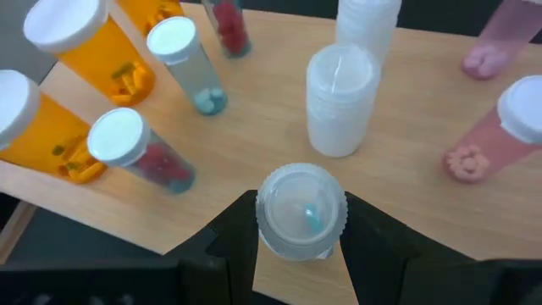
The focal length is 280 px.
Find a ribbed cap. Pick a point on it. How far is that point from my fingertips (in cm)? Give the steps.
Where the fingertips would meet: pixel (298, 203), depth ≈ 11.0 cm
Ribbed cap: pixel (264, 215), depth ≈ 9.1 cm
Ahead = object depth − fingertip depth = 9.1 − 11.0 = -1.9 cm
Right of the fingertips ≈ -1.3 cm
Down from the fingertips ≈ 0.1 cm
Straight-line distance = √(ahead² + right² + down²) = √((-1.9)² + (-1.3)² + 0.1²) = 2.3 cm
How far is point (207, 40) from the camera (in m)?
0.22
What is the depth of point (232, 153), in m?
0.18
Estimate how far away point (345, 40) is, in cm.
16.0
